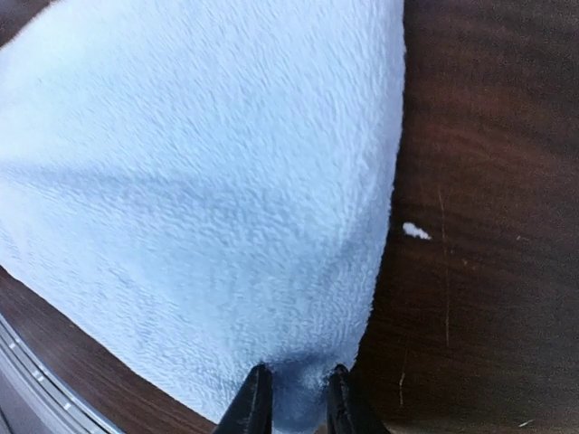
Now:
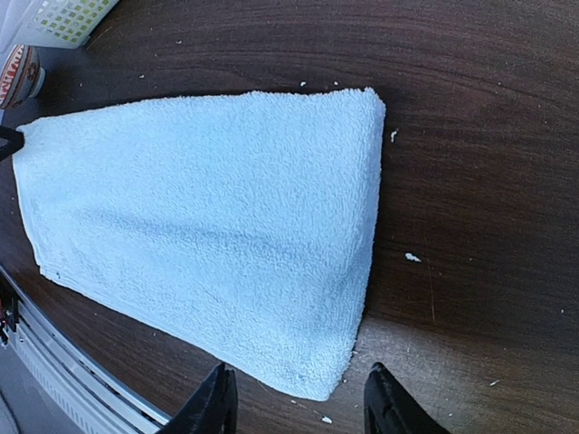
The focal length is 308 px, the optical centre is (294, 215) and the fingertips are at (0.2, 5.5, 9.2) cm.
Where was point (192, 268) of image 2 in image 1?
[87, 235]
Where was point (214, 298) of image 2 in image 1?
[122, 281]
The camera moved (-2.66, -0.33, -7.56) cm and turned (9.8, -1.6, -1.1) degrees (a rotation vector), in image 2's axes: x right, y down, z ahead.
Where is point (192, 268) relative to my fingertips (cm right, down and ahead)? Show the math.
Match in image 1: (87, 235)
Lens distortion: too large to triangulate
Depth by eye ≈ 19.2 cm
Right of the camera ≈ -6.7 cm
Down from the camera ≈ 3.5 cm
From the fingertips = (right, down, depth) - fingertips = (-6.7, 3.5, 19.2) - (0.2, 5.5, 9.2) = (-6.9, -2.0, 10.0) cm
If I closed now, would that point be between the fingertips? no
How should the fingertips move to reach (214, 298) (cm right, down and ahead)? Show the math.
Match in image 1: (122, 281)
Lens distortion: too large to triangulate
Depth by eye ≈ 18.7 cm
Right of the camera ≈ -5.1 cm
Down from the camera ≈ 5.3 cm
From the fingertips = (right, down, depth) - fingertips = (-5.1, 5.3, 18.7) - (0.2, 5.5, 9.2) = (-5.3, -0.2, 9.5) cm
If I closed now, would that point be between the fingertips? no
